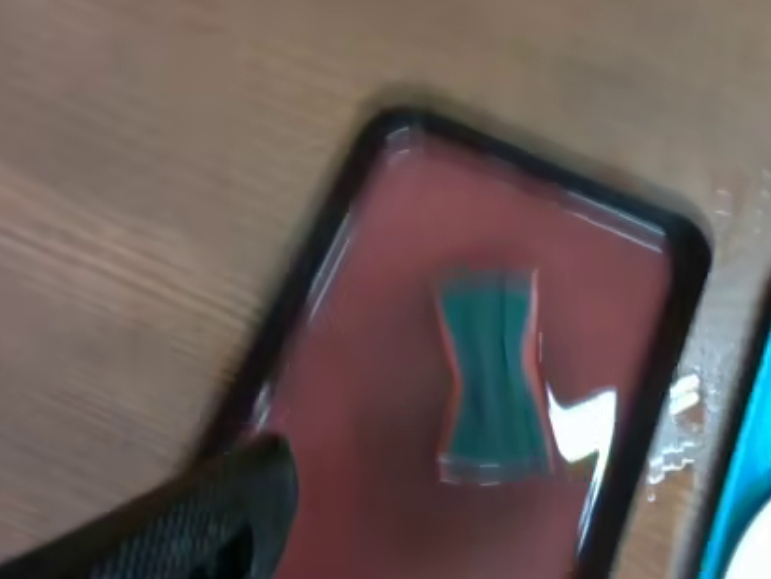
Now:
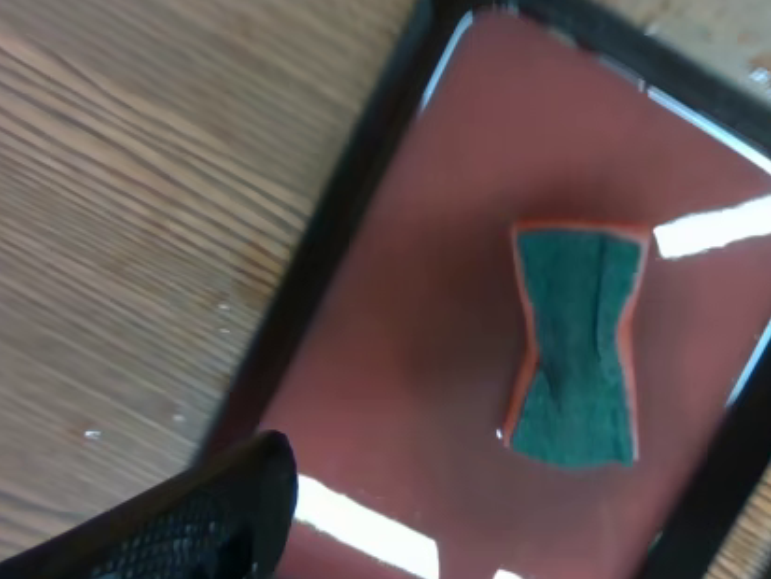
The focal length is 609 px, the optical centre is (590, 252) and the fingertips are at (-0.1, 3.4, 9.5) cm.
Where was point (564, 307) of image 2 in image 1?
[478, 336]
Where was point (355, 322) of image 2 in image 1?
[307, 383]
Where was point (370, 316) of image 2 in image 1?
[321, 377]
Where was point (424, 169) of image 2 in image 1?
[362, 259]
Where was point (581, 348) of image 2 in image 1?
[494, 365]
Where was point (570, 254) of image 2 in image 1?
[478, 293]
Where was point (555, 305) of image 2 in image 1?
[471, 335]
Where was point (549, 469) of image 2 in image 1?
[479, 486]
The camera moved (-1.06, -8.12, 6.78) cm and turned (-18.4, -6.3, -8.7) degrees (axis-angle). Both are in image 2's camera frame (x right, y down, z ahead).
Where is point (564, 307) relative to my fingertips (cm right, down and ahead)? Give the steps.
Match in image 1: (478, 336)
Lens distortion: small
Without the rotation = (478, 336) rotated by (18.4, 6.3, 8.7) degrees = (549, 126)
Disparity in y = 126 - 307 = -181 px
Pixels from centre = 126 - 252 = -126 px
Depth = (focal length * move down - pixels from centre * move ahead) / disparity = (609 * (-8.12) - (-126) * 6.78) / (-181) = (-4945.08 - (-854.28)) / (-181) = -4090.8 / (-181) = 22.6 cm
Right of the camera = (x - centre x) * depth / focal length = (564 - 590) * 22.6 / 609 = -1.0 cm
Down from the camera = (y - centre y) * depth / focal length = (307 - 252) * 22.6 / 609 = 2.0 cm
From the fingertips = (right, down, depth) - fingertips = (-1.0, 2.0, 22.6) - (-0.1, 3.4, 9.5) = (-0.9, -1.4, 13.1) cm
If I closed now, would that point be between the fingertips? no
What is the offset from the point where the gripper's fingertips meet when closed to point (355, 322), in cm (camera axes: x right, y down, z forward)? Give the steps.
Match in image 1: (307, 383)
Lens distortion: small
Without the rotation = (307, 383) rotated by (18.4, 6.3, 8.7) degrees = (385, 147)
Disparity in y = 147 - 322 = -175 px
Pixels from centre = 147 - 252 = -105 px
Depth = (focal length * move down - pixels from centre * move ahead) / disparity = (609 * (-8.12) - (-105) * 6.78) / (-175) = (-4945.08 - (-711.9)) / (-175) = -4233.18 / (-175) = 24.2 cm
Right of the camera = (x - centre x) * depth / focal length = (355 - 590) * 24.2 / 609 = -9.3 cm
Down from the camera = (y - centre y) * depth / focal length = (322 - 252) * 24.2 / 609 = 2.8 cm
From the fingertips = (right, down, depth) - fingertips = (-9.3, 2.8, 24.2) - (-0.1, 3.4, 9.5) = (-9.2, -0.6, 14.7) cm
If I closed now, would that point be between the fingertips? no
